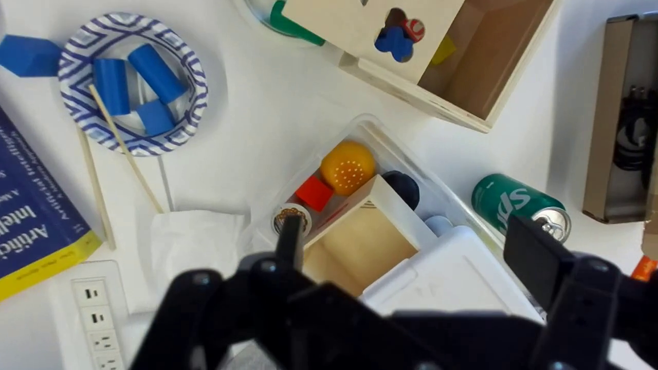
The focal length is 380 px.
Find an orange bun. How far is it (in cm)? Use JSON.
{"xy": [348, 166], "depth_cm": 46.1}
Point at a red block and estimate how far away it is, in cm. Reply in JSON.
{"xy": [314, 191], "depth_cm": 45.3}
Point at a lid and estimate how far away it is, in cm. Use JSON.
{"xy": [346, 22], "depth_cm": 32.2}
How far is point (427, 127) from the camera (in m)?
0.489
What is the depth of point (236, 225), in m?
0.480
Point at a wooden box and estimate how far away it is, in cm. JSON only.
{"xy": [460, 89], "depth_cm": 43.1}
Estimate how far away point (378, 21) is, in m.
0.324
